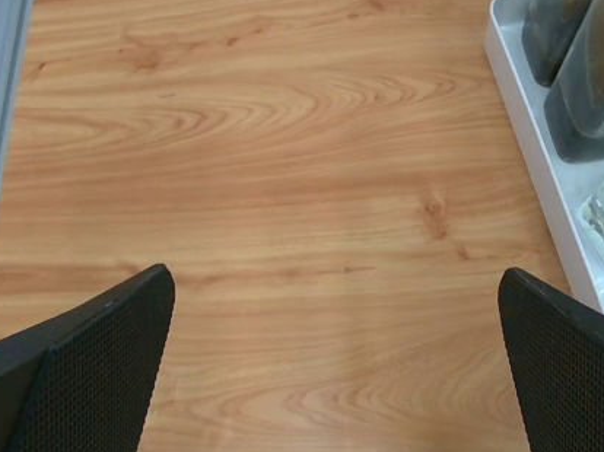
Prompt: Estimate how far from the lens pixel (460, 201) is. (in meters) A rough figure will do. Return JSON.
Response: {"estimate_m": 0.38}

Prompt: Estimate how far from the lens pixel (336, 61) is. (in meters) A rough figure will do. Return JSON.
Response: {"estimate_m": 0.42}

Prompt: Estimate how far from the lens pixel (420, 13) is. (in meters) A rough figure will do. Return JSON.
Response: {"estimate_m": 0.42}

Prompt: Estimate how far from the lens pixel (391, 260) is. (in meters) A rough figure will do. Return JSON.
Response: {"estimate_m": 0.37}

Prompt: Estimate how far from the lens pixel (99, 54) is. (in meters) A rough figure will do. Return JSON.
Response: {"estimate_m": 0.46}

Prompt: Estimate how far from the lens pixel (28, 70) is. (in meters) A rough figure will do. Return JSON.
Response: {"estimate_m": 0.47}

